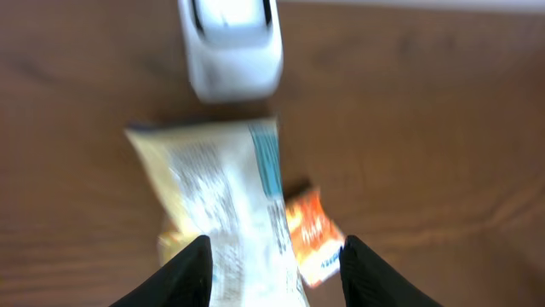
pixel (176, 244) camera range ... 232 mm.
sensor-to-pixel (48, 181) distance ... 236 mm.
greater camera distance (pixel (312, 27), pixel (54, 192)) ... Pixel (312, 27).
pixel (414, 104) camera depth ... 366 mm.
est. distance pixel (523, 121) to pixel (439, 237) ... 252 mm.
closest to lens, pixel (523, 121) or pixel (439, 237) ... Pixel (439, 237).
